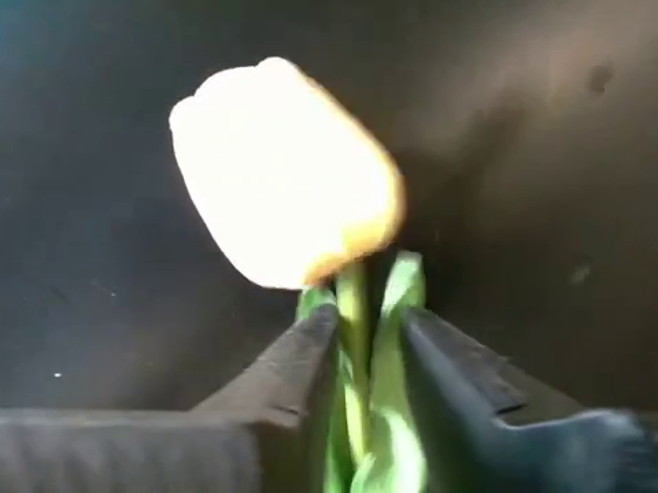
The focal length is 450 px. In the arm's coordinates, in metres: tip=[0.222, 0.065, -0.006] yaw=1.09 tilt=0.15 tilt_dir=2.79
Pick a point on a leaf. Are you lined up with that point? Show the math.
Leaf: at (398, 296)
Where the gripper would land: (374, 327)
Error right in the picture ≈ 0.005 m
Error up in the picture ≈ 0.009 m
Picture right, in the arm's axes = (cos(yaw), sin(yaw)) = (cos(1.09), sin(1.09)) = (0.462, 0.887)
Picture up, in the arm's axes = (-sin(yaw), cos(yaw)) = (-0.887, 0.462)
Move = error right · picture right + error up · picture up = 0.005 · (0.462, 0.887) + 0.009 · (-0.887, 0.462) = (-0.006, 0.009) m
New position = tip + move = (0.222, 0.065) + (-0.006, 0.009) = (0.216, 0.074) m
Distance to move = √((-0.006)² + 0.009²) = 0.011 m
Lined up (within 0.02 m)? 0.011 < 0.02, so yes
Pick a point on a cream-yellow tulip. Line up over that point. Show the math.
Cream-yellow tulip: at (283, 173)
Where the gripper would land: (374, 327)
Error right in the picture ≈ -0.019 m
Error up in the picture ≈ 0.039 m
Picture right, in the arm's axes = (cos(yaw), sin(yaw)) = (cos(1.09), sin(1.09)) = (0.462, 0.887)
Picture up, in the arm's axes = (-sin(yaw), cos(yaw)) = (-0.887, 0.462)
Move = error right · picture right + error up · picture up = -0.019 · (0.462, 0.887) + 0.039 · (-0.887, 0.462) = (-0.043, 0.001) m
New position = tip + move = (0.222, 0.065) + (-0.043, 0.001) = (0.179, 0.066) m
Distance to move = √((-0.043)² + 0.001²) = 0.043 m
Lined up before moving (within 0.02 m)? 0.043 ≥ 0.02, so no
